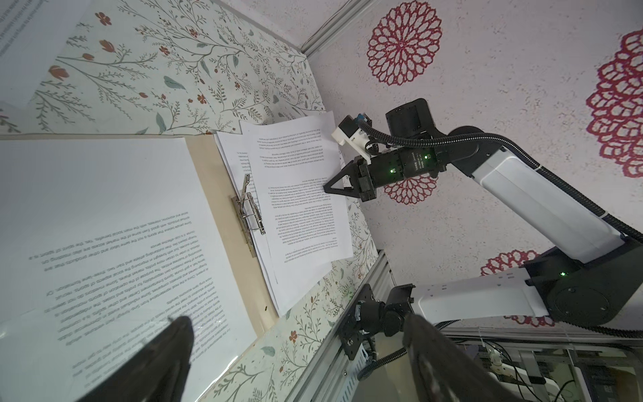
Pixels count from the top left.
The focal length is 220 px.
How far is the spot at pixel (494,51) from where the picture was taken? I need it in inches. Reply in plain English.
The spot at pixel (494,51) is at a depth of 22.6 in.
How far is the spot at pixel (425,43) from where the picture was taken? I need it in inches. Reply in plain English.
The spot at pixel (425,43) is at a depth of 25.6 in.
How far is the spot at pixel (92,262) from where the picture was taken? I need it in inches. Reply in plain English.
The spot at pixel (92,262) is at a depth of 8.8 in.
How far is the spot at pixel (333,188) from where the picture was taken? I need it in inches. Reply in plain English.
The spot at pixel (333,188) is at a depth of 18.8 in.
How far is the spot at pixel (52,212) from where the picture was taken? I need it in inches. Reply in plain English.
The spot at pixel (52,212) is at a depth of 8.4 in.
